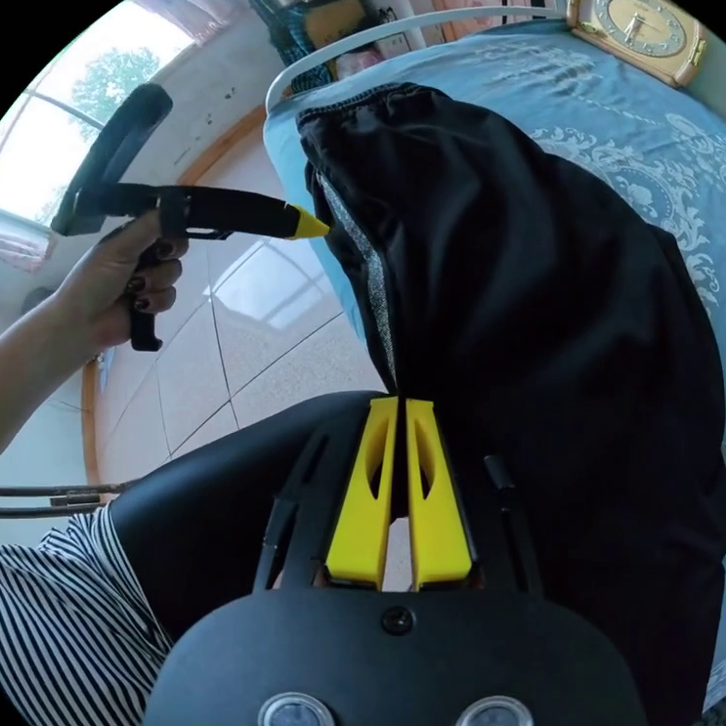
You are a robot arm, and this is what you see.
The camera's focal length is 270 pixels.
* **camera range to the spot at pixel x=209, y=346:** 1.6 m
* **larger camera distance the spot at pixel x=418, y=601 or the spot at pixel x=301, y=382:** the spot at pixel x=301, y=382
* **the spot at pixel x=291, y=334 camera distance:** 1.3 m
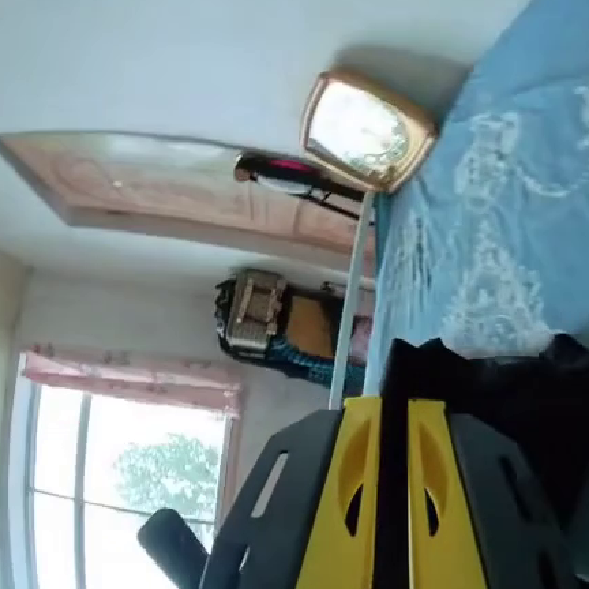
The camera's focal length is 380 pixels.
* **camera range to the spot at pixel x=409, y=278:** 1.2 m
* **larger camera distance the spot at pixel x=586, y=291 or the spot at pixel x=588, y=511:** the spot at pixel x=586, y=291
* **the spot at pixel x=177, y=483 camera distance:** 3.9 m
